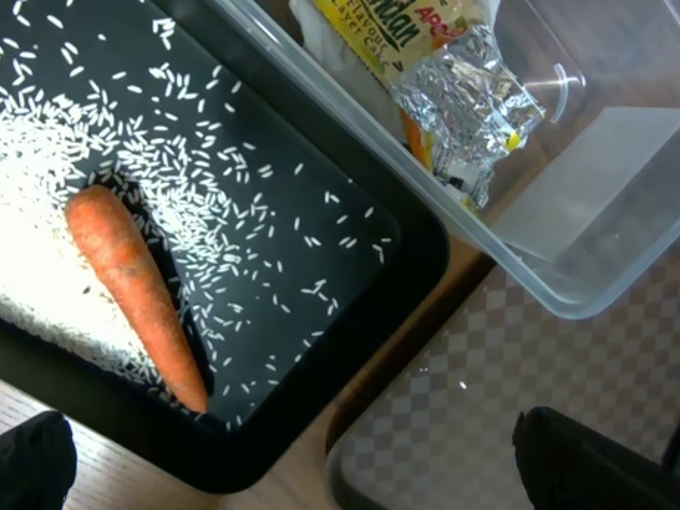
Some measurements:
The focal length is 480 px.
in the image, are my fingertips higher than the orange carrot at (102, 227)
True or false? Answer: False.
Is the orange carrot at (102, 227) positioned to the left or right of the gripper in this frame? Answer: Looks like left.
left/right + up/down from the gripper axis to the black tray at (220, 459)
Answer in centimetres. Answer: It's 4.1 cm to the left and 15.5 cm down in the gripper's frame.
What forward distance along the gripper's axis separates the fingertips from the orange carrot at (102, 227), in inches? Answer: The orange carrot at (102, 227): 5.2 in.
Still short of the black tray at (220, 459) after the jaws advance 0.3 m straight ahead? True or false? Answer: false
